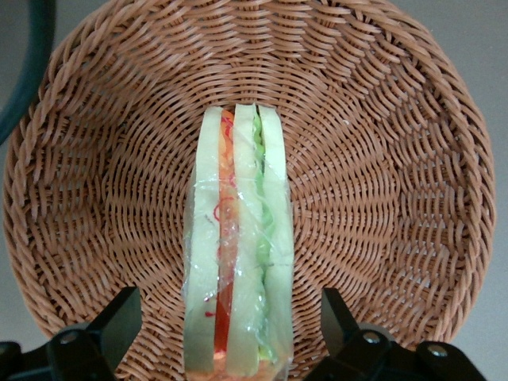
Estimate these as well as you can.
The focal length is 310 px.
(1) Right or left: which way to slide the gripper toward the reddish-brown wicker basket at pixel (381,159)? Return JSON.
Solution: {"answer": "right"}
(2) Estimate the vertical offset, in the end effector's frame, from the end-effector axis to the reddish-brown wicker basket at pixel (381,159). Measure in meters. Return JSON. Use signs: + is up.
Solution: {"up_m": 0.067}
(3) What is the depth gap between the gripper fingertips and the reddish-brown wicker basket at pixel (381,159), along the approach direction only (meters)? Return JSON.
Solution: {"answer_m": 0.067}
